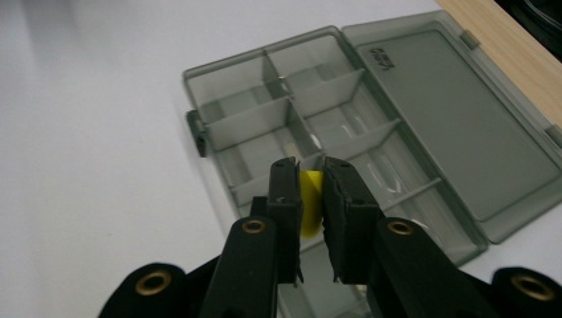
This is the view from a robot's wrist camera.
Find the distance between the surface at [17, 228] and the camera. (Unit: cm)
~20.4 cm
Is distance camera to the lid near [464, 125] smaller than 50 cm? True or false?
True
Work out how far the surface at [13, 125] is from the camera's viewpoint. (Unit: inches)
~9.3 in
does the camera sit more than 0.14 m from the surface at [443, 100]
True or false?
True
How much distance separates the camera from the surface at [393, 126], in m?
~0.206 m
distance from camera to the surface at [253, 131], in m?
~0.227 m
